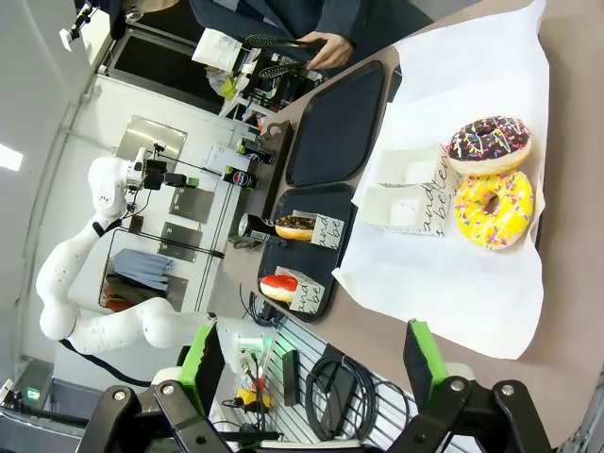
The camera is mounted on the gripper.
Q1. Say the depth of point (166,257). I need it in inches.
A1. Approx. 166.5 in.

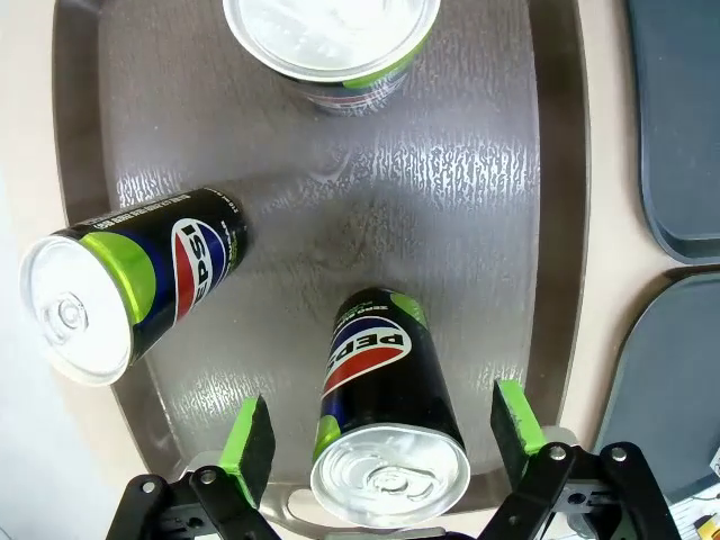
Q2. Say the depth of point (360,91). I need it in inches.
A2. Approx. 4.4 in.

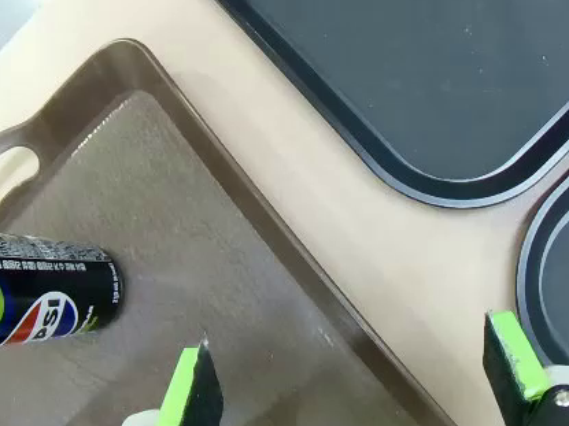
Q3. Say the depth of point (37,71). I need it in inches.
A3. Approx. 12.0 in.

